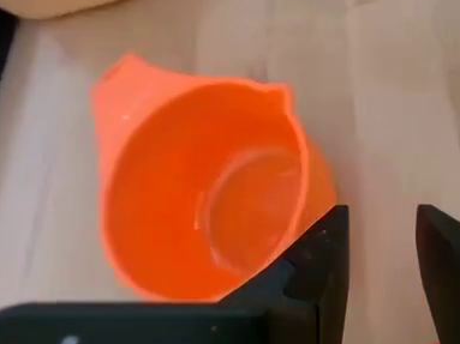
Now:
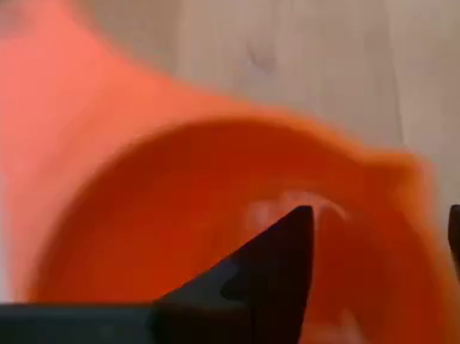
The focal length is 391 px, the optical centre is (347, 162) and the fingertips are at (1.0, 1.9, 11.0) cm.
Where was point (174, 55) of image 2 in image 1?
[195, 68]
